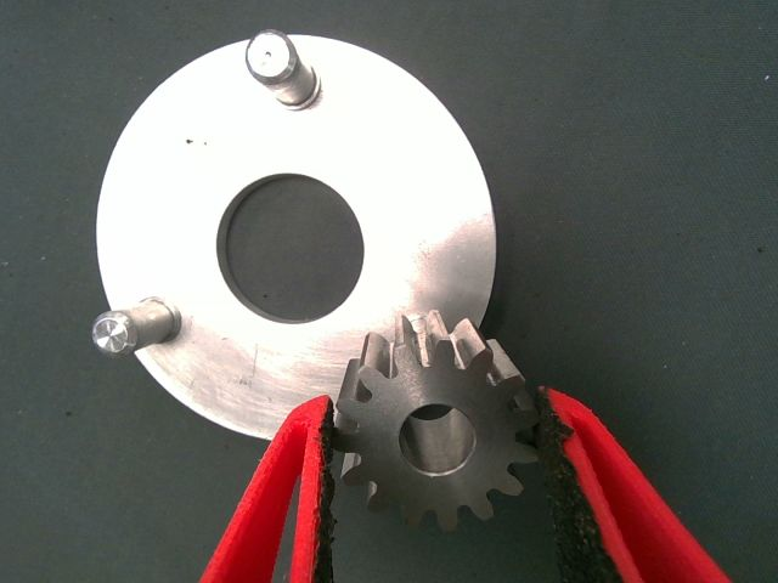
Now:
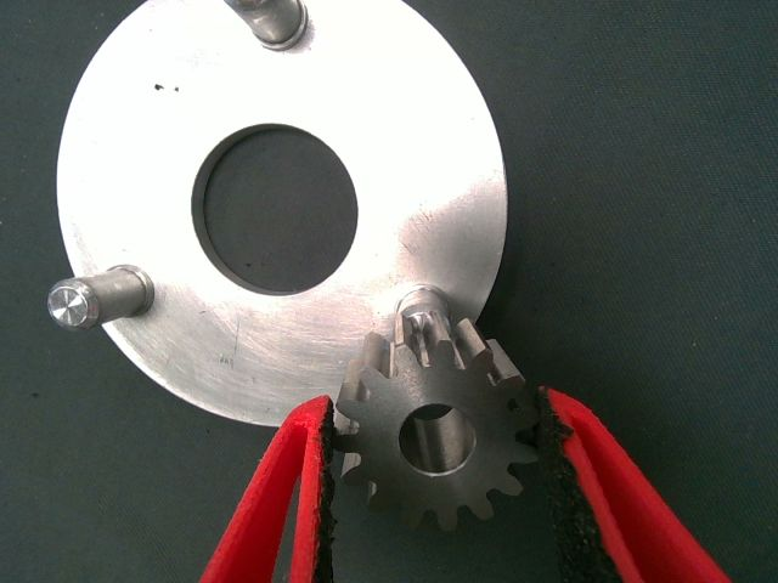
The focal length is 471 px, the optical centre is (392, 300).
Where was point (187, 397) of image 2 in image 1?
[209, 415]
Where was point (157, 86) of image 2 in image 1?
[188, 141]
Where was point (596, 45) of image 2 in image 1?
[572, 105]
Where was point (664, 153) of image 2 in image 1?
[634, 198]
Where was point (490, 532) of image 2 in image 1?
[484, 540]
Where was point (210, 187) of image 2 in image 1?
[232, 228]
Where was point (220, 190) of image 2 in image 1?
[241, 229]
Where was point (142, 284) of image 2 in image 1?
[171, 314]
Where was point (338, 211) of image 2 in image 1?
[346, 249]
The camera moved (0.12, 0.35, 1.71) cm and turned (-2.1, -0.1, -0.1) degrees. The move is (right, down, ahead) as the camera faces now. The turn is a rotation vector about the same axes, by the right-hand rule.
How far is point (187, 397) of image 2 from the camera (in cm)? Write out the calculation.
Match in image 1: (209, 415)
Lens distortion: small
With the camera's turn undone = (209, 415) rotated by (2.1, 0.1, 0.1) degrees = (211, 396)
Parallax in x = 211 - 187 = 24 px
Pixels from centre = 211 - 392 = -181 px
Depth = (focal length * move right - pixels from centre * move ahead) / parallax = (471 * 0.12 - (-181) * 1.71) / 24 = (56.52 - (-309.51)) / 24 = 366.03 / 24 = 15.3 cm
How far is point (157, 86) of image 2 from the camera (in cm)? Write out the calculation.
Match in image 1: (188, 141)
Lens distortion: small
With the camera's turn undone = (188, 141) rotated by (2.1, 0.1, 0.1) degrees = (187, 121)
Parallax in y = 121 - 86 = 35 px
Pixels from centre = 121 - 300 = -179 px
Depth = (focal length * move down - pixels from centre * move ahead) / parallax = (471 * 0.35 - (-179) * 1.71) / 35 = (164.85 - (-306.09)) / 35 = 470.94 / 35 = 13.5 cm
